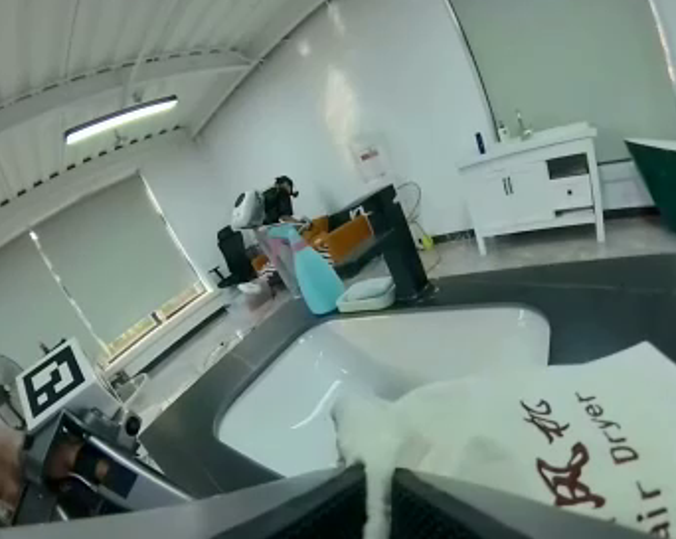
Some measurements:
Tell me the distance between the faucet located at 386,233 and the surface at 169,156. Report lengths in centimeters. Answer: 518 centimeters.
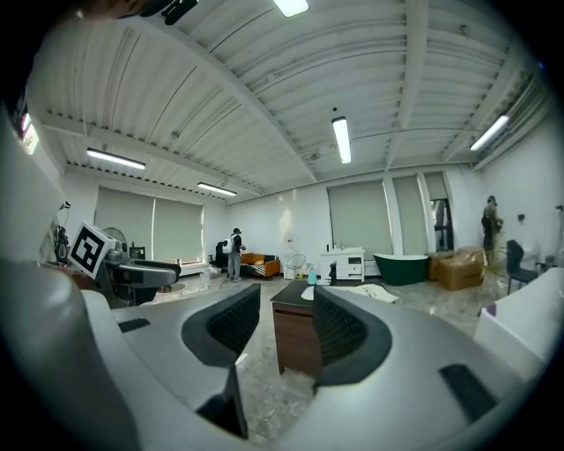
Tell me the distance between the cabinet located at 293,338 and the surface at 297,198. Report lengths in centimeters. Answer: 360 centimeters.
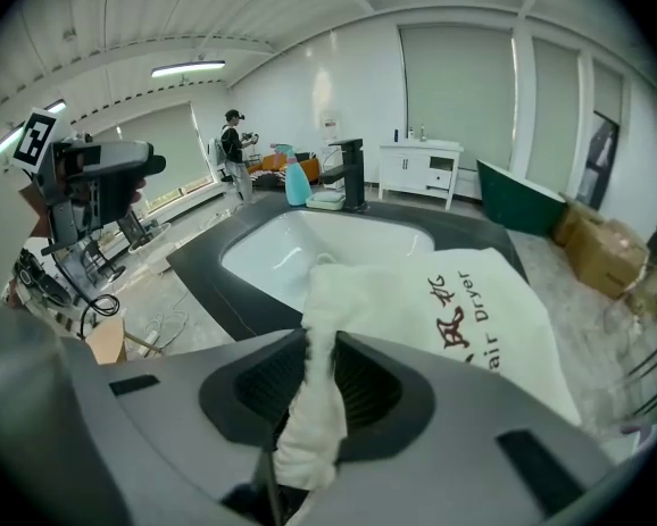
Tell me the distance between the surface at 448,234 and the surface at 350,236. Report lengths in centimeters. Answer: 23 centimeters.
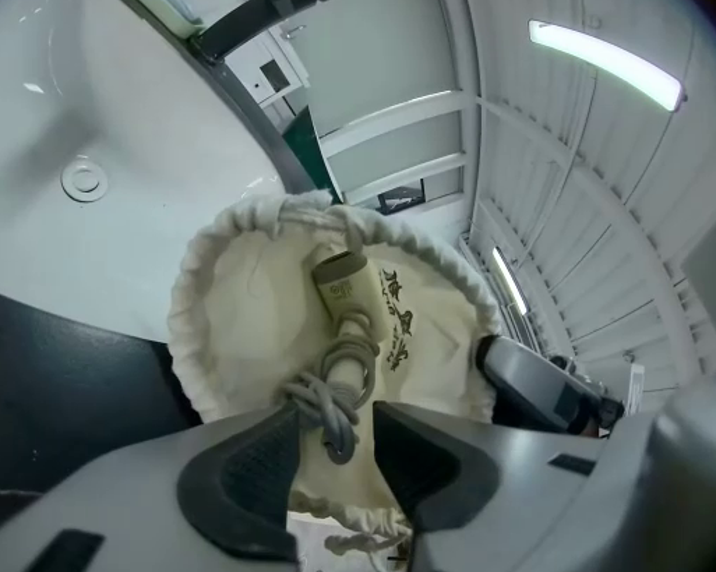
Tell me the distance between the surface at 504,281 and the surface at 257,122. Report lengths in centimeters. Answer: 442 centimeters.
